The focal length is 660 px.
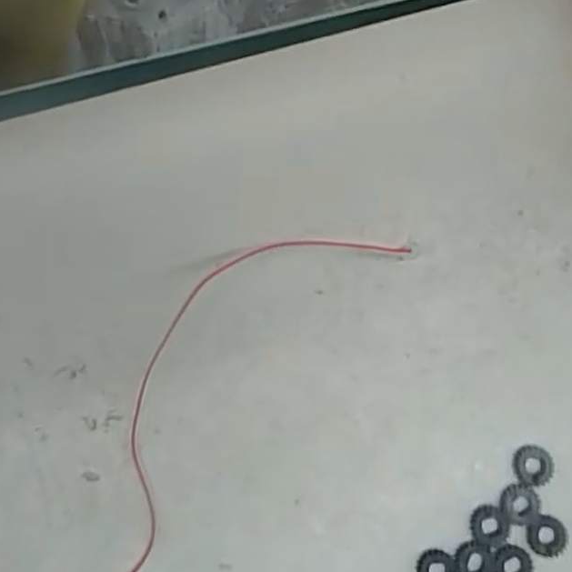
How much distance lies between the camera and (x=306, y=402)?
0.610 ft

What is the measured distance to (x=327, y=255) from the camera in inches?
7.50

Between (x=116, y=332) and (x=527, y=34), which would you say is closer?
(x=116, y=332)

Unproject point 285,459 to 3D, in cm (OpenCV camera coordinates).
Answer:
(-0.1, 4.7, 18.3)

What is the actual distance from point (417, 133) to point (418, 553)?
0.392 feet

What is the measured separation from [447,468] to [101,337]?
102 millimetres

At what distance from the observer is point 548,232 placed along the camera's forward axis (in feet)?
0.656

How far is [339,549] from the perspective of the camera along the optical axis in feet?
0.589

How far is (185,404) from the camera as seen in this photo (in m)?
0.181

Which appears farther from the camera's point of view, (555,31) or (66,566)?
(555,31)

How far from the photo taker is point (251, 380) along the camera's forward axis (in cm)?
18.4

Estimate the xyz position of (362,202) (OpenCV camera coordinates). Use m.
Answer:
(0.022, -0.025, 0.195)

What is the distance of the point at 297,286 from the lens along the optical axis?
0.619 feet

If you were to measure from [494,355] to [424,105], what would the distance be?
7.8 cm

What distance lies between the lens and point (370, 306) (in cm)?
19.1

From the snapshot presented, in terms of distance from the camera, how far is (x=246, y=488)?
0.180m

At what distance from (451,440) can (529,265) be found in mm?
57

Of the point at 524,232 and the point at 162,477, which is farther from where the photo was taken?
the point at 524,232

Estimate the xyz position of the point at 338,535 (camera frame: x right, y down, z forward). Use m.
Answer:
(0.014, 0.067, 0.180)

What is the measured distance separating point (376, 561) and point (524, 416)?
5.7 centimetres

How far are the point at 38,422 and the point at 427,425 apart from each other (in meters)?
0.107
